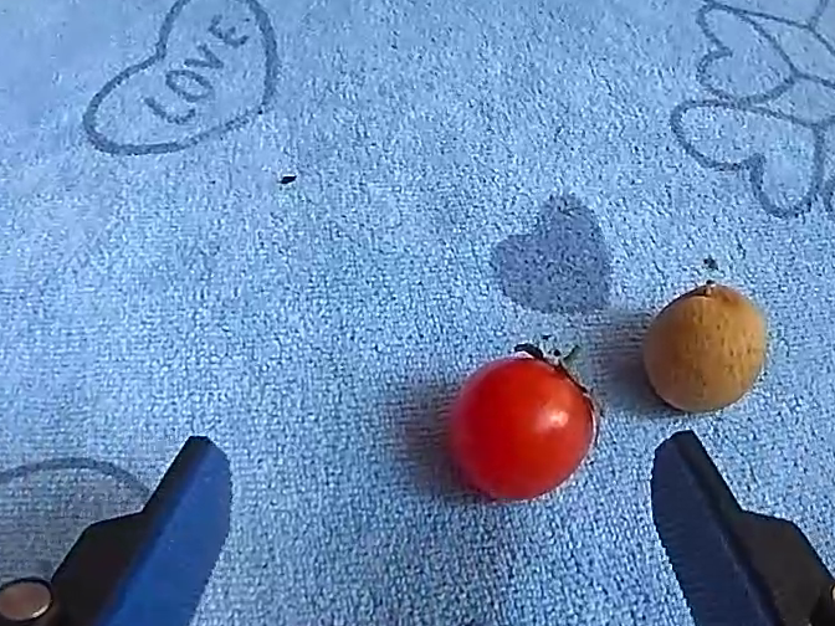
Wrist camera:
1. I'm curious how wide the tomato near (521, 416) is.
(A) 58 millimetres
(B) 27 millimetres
B
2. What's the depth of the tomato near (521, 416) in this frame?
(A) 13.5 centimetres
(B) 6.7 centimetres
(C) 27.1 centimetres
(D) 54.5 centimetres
A
